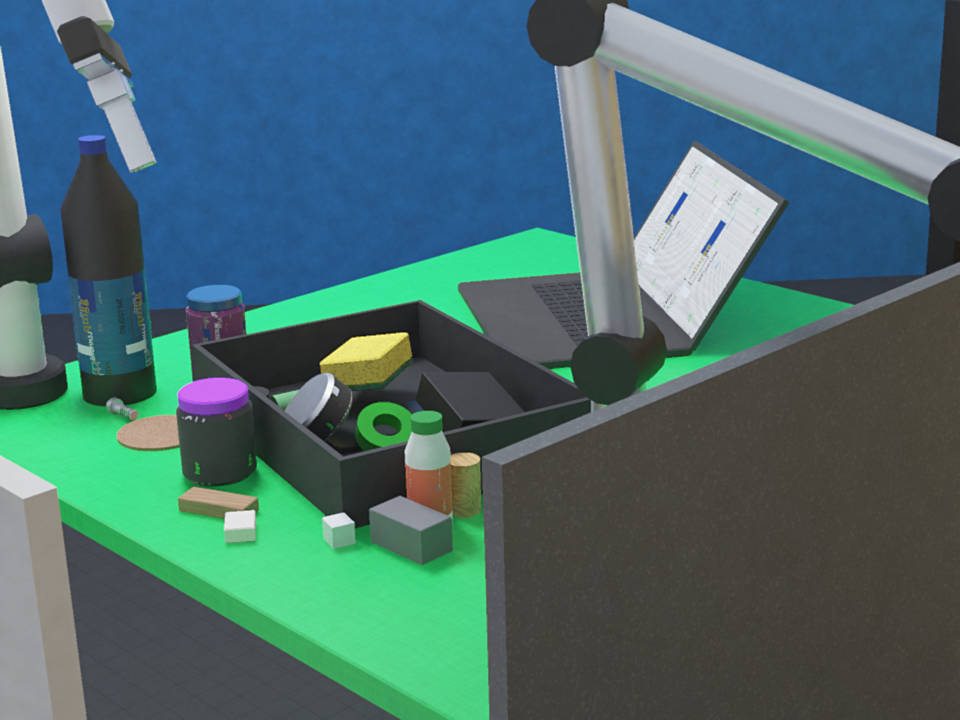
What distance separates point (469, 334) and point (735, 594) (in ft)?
2.050

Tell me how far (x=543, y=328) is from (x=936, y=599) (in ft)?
2.168

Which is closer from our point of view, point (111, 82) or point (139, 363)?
point (111, 82)

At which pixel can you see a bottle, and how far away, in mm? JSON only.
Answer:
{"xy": [107, 281], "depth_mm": 1832}

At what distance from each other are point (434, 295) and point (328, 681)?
1.010 metres

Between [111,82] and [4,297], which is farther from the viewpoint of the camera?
[4,297]

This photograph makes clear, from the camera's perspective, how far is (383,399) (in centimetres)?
187.4

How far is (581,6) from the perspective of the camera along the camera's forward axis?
1389 millimetres

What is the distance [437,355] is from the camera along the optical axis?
6.453 ft

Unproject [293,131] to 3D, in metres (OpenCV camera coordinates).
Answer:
(-0.574, -0.704, 4.927)

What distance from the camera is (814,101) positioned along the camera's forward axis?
53.07 inches

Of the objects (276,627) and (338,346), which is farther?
(338,346)

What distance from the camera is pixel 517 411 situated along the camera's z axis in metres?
1.722

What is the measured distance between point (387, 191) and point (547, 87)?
1.945ft

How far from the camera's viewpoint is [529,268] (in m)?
2.366

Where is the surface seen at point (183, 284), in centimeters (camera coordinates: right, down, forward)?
(-93.9, -23.9, 507.0)

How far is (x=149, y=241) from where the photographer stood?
16.453ft

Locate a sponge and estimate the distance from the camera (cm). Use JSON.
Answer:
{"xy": [369, 361], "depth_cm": 177.9}

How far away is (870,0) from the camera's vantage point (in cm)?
490.9
